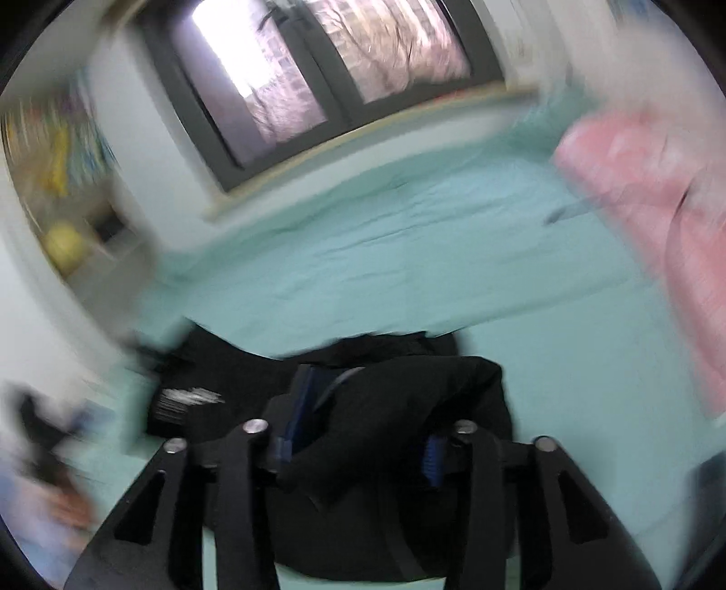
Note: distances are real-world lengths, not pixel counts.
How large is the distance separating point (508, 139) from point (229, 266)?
115.3 centimetres

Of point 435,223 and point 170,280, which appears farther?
point 170,280

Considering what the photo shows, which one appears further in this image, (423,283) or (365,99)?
(365,99)

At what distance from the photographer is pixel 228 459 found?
63 millimetres

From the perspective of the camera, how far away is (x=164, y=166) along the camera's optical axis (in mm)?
934

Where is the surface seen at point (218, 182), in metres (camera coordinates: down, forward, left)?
(-0.564, 1.088, 0.642)

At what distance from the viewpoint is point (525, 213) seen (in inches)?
21.99

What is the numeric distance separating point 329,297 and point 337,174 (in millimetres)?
589

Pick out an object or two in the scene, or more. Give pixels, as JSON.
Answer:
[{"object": "pink pillow", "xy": [644, 181]}, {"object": "shelf", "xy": [68, 226]}]

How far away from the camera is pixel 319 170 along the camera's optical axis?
97.9cm

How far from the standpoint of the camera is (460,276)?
509mm

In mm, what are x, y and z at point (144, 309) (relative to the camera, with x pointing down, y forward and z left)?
(20, 1088, 1051)

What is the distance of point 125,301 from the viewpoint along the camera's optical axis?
1.016m

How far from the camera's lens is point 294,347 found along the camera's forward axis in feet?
1.859

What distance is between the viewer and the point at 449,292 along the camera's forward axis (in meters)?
0.494

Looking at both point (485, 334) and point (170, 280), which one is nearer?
point (485, 334)

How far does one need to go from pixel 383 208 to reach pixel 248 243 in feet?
1.928

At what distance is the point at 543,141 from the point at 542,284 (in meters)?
0.569
